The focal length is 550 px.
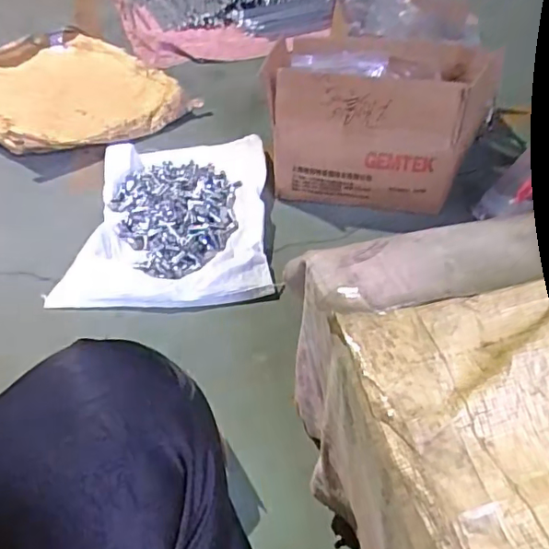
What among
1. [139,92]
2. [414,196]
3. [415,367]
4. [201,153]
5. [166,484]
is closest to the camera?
[166,484]

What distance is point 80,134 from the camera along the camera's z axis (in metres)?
1.48

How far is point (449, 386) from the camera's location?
1.310 feet

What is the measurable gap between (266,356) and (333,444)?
0.29 meters

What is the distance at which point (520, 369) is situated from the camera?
0.40 meters

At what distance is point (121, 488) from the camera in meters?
0.27

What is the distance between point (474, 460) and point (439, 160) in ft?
2.54

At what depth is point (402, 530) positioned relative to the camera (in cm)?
38.2

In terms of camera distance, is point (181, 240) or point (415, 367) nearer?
point (415, 367)

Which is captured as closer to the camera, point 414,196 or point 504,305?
point 504,305

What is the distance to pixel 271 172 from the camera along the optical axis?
45.35 inches

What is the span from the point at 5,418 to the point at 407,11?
1.22 meters

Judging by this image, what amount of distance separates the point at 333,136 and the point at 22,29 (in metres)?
1.91

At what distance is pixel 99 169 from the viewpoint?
128.4 centimetres

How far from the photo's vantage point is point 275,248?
3.507 feet

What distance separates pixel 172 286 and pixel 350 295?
51.1 centimetres

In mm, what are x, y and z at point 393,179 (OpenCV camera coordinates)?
(236, -188, 1082)

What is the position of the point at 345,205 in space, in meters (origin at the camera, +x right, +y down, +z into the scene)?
(0.149, -0.144, 1.145)

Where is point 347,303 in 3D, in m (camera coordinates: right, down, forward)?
(0.066, 0.026, 0.492)

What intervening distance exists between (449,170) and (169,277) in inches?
22.37

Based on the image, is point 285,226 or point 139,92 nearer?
point 285,226

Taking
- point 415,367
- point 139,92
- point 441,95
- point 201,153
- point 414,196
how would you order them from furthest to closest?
point 139,92 > point 201,153 > point 414,196 > point 441,95 > point 415,367

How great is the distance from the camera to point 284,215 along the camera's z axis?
112.3 cm
